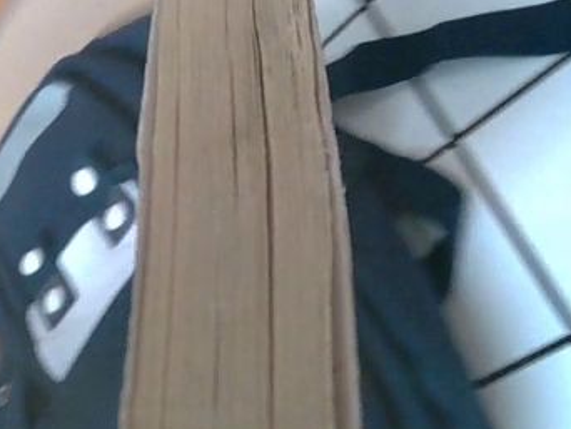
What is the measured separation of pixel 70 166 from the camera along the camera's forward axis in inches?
14.64

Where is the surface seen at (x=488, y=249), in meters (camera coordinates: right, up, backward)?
(0.085, -0.015, -0.292)

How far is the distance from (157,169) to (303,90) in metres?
0.018

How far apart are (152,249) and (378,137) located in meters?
0.288

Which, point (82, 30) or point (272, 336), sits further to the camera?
point (82, 30)

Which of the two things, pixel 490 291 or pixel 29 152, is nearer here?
pixel 490 291

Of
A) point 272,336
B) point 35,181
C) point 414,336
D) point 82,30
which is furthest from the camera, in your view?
point 82,30

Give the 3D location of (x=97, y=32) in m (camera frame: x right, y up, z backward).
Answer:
(-0.137, 0.133, -0.473)

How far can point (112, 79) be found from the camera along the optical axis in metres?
0.384

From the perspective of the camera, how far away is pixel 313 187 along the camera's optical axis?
0.219 feet

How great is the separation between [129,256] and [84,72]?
5.61 inches

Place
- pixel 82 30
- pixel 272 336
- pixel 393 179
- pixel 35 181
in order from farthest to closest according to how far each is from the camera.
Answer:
pixel 82 30 > pixel 35 181 > pixel 393 179 > pixel 272 336

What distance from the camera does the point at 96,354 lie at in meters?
0.310

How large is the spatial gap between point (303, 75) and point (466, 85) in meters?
0.261

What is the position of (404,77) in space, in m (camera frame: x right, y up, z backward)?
(0.058, 0.067, -0.338)

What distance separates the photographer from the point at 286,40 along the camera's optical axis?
0.074m

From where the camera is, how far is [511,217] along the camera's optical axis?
0.289 metres

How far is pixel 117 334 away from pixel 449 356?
0.493ft

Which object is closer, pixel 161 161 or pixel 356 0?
pixel 161 161

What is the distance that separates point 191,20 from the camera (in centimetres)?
7.3

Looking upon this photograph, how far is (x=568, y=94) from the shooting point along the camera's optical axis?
0.287 metres

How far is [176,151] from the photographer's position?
0.066m

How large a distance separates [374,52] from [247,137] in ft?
0.955
